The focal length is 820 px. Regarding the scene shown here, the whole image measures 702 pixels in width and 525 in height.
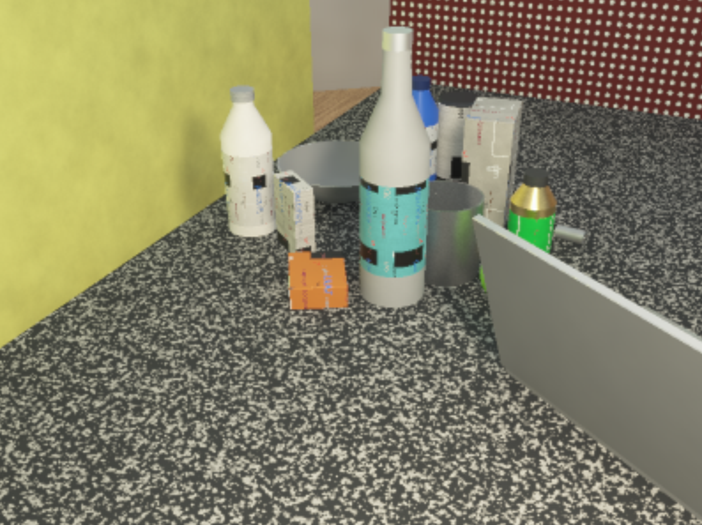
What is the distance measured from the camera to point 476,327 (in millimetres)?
903

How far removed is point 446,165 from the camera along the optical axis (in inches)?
48.87

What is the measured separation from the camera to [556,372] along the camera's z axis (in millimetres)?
733

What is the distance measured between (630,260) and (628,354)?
449 millimetres

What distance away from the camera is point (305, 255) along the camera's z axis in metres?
0.995

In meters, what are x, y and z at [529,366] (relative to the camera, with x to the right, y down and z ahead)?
(0.171, 0.100, 0.774)

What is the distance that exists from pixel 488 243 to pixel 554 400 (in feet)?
0.566

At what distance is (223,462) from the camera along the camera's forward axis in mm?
717

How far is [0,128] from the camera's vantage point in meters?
1.080

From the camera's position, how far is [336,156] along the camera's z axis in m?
1.278

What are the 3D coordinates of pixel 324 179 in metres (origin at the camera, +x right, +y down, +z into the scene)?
(-0.040, -0.126, 1.256)

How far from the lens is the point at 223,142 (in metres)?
1.050
